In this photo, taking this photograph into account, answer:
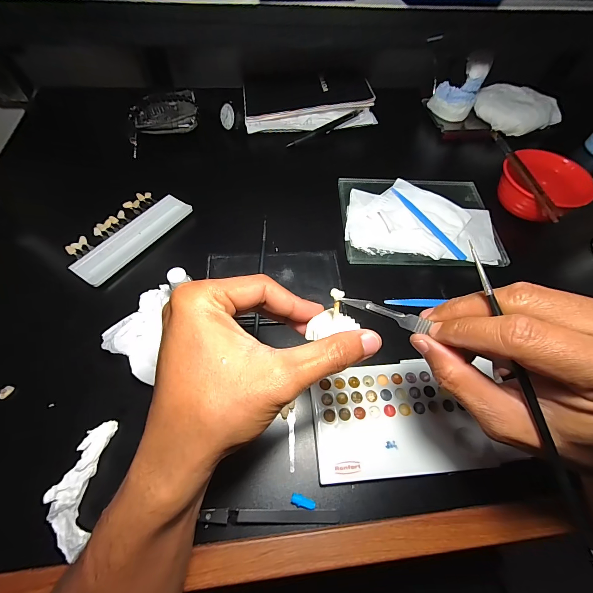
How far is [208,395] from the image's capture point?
14.3 cm

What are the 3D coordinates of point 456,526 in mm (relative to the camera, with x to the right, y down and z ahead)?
(125, 180, 233)

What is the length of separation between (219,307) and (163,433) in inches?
2.62

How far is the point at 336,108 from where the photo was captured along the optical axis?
1.601 feet

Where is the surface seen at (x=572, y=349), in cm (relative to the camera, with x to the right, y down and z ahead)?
(11.5, 2.2, 12.4)

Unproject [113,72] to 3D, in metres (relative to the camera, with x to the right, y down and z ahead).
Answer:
(-0.323, -0.396, 0.526)

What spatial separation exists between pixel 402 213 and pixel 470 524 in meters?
0.32

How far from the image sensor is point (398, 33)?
1.575 ft

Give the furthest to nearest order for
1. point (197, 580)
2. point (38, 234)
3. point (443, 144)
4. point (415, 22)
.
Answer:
point (443, 144) > point (415, 22) > point (38, 234) > point (197, 580)

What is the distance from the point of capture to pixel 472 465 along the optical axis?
24.5 centimetres

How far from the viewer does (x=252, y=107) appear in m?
0.55

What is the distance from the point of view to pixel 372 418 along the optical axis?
0.27 m

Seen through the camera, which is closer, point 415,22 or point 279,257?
point 279,257

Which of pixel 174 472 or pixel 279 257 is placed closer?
pixel 174 472

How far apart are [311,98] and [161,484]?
616 millimetres

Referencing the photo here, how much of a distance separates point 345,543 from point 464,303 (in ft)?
0.65

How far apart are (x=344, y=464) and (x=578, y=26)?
85.3 centimetres

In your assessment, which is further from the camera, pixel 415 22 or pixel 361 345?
pixel 415 22

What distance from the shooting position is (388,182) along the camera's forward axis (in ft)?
1.41

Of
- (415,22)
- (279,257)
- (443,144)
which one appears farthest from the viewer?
(443,144)

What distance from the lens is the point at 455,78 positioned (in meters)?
0.52

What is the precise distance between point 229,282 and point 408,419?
8.06 inches

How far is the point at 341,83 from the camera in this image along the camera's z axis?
0.53 meters
